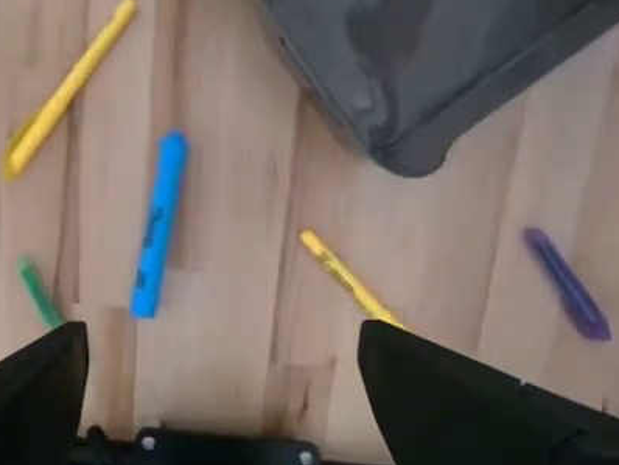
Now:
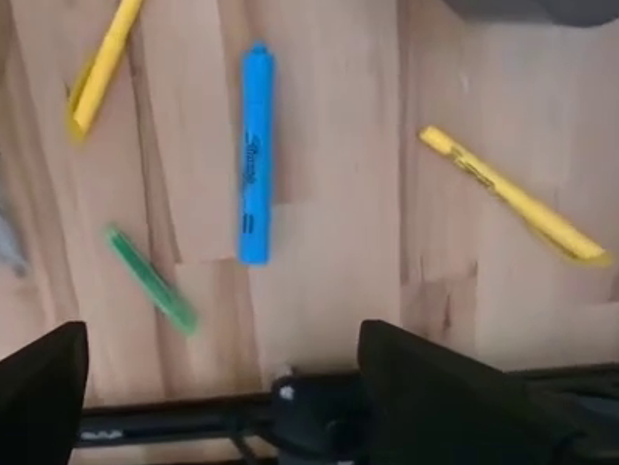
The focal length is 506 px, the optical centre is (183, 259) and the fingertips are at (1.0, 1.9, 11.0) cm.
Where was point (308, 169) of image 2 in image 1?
[203, 244]
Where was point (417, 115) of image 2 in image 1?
[300, 219]
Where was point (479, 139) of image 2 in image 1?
[348, 250]
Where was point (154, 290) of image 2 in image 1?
[50, 322]
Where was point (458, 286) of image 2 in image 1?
[317, 375]
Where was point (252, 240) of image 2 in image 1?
[143, 295]
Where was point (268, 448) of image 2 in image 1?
out of view
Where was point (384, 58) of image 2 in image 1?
[279, 166]
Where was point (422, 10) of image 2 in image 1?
[313, 135]
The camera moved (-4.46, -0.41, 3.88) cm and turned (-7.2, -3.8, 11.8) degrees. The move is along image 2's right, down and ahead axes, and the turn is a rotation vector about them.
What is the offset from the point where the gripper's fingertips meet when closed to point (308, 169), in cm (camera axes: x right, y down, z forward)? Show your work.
In image 1: (203, 244)
Lens distortion: small
Corrected for the turn = (203, 244) rotated by (7.2, 3.8, -11.8) degrees = (227, 173)
Disparity in x = 227 - 308 = -81 px
Pixels from centre = 227 - 183 = 44 px
Depth = (focal length * move right - pixels from centre * move ahead) / disparity = (506 * (-4.46) - 44 * 3.88) / (-81) = (-2256.76 - 170.72) / (-81) = -2427.48 / (-81) = 30.0 cm
Right of the camera = (x - centre x) * depth / focal length = (308 - 183) * 30.0 / 506 = 7.4 cm
Down from the camera = (y - centre y) * depth / focal length = (169 - 259) * 30.0 / 506 = -5.3 cm
Offset = (right, down, depth) - fingertips = (7.4, -5.3, 30.0) - (1.0, 1.9, 11.0) = (6.4, -7.2, 19.0) cm
Between the fingers? no
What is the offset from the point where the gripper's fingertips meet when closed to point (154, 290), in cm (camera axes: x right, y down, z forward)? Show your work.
In image 1: (50, 322)
Lens distortion: small
Corrected for the turn = (50, 322) rotated by (7.2, 3.8, -11.8) degrees = (95, 280)
Disparity in x = 95 - 154 = -59 px
Pixels from centre = 95 - 183 = -88 px
Depth = (focal length * move right - pixels from centre * move ahead) / disparity = (506 * (-4.46) - (-88) * 3.88) / (-59) = (-2256.76 - (-341.44)) / (-59) = -1915.32 / (-59) = 32.5 cm
Right of the camera = (x - centre x) * depth / focal length = (154 - 183) * 32.5 / 506 = -1.9 cm
Down from the camera = (y - centre y) * depth / focal length = (290 - 259) * 32.5 / 506 = 2.0 cm
Offset = (right, down, depth) - fingertips = (-1.9, 2.0, 32.5) - (1.0, 1.9, 11.0) = (-2.9, 0.1, 21.5) cm
Between the fingers? no
